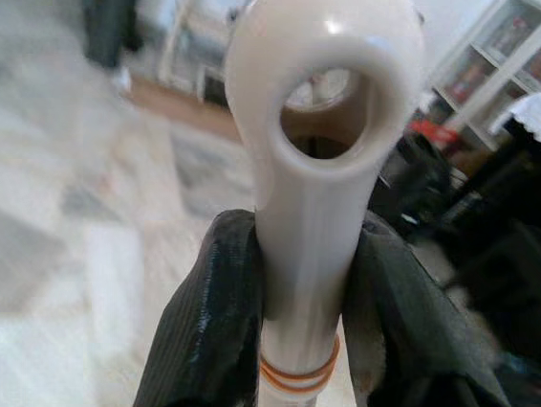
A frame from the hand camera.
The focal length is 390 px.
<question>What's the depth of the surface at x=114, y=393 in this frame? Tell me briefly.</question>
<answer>76.9 cm.</answer>
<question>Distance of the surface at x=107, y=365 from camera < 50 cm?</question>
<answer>No</answer>
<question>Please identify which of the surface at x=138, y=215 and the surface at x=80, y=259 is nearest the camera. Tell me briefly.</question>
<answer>It looks like the surface at x=80, y=259 is nearer.</answer>
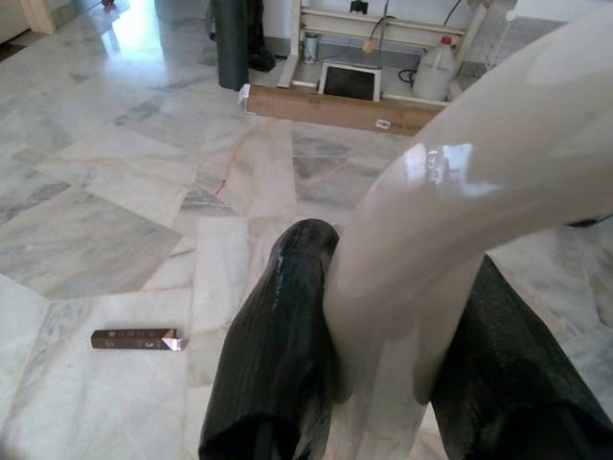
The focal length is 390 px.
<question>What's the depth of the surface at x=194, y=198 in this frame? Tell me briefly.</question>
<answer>115.0 cm.</answer>
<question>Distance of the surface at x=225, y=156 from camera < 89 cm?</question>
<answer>No</answer>
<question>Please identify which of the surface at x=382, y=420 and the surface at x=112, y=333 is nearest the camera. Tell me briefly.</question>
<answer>It looks like the surface at x=382, y=420 is nearer.</answer>
